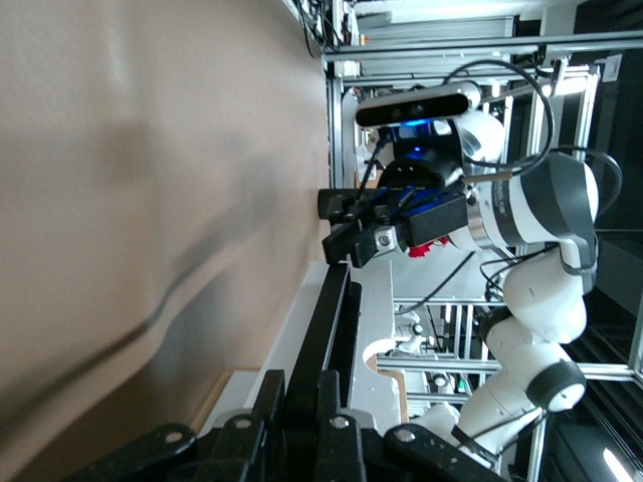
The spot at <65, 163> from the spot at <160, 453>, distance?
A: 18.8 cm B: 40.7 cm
A
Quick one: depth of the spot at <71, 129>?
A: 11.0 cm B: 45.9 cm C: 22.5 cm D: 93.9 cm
C
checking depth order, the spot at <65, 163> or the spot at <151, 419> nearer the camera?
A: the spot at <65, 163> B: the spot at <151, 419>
A
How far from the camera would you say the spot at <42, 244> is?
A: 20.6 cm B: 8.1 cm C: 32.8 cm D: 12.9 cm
A
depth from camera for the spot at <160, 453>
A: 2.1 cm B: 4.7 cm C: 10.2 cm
C
